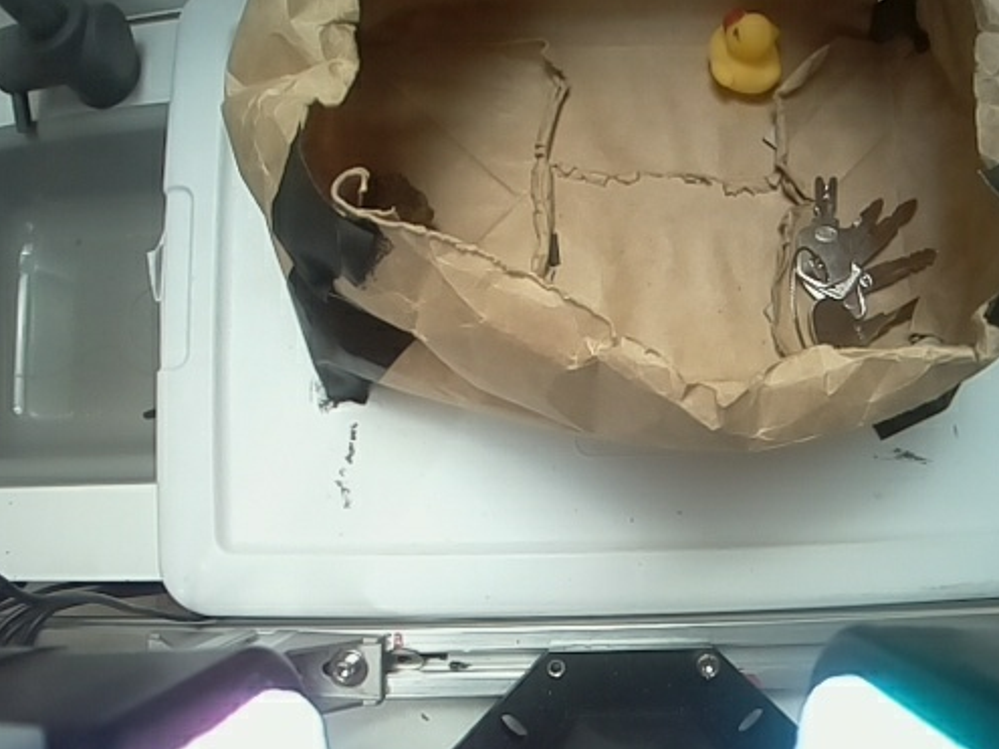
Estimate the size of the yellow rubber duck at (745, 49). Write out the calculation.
Physical size ~ 3.1 cm
Endpoints: (745, 13), (745, 93)
Apparent size = 93 - 13 = 80 px
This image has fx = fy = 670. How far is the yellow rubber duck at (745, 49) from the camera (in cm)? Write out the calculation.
Depth = focal length * physical size / apparent size = 670 * 3.1 / 80 = 26.0 cm
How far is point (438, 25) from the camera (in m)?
0.290
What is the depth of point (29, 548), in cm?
29.7
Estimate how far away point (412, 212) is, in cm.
26.7
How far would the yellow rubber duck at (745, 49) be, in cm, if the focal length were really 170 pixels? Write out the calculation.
Depth = focal length * physical size / apparent size = 170 * 3.1 / 80 = 6.6 cm
